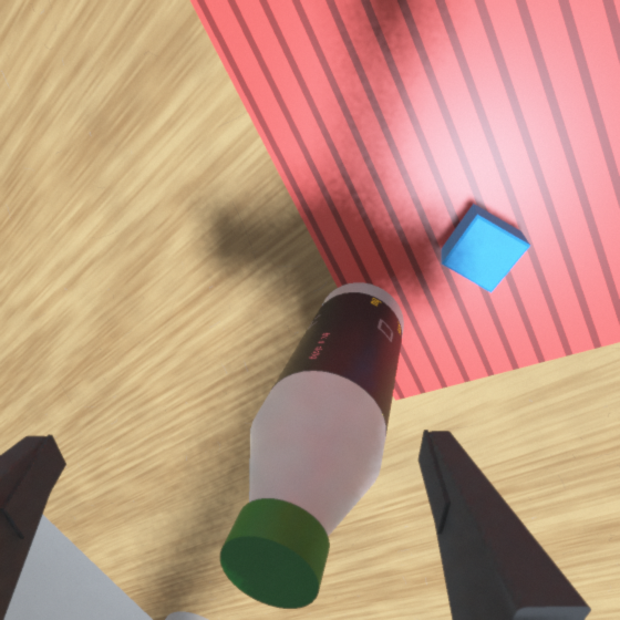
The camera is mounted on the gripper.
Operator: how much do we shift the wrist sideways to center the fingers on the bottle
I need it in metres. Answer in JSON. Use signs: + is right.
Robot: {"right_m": 0.022}
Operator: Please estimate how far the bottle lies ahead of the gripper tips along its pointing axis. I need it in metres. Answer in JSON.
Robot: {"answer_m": 0.014}
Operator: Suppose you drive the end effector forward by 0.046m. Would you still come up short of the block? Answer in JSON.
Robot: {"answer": true}
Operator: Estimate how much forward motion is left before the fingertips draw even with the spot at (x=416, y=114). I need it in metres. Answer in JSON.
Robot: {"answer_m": 0.145}
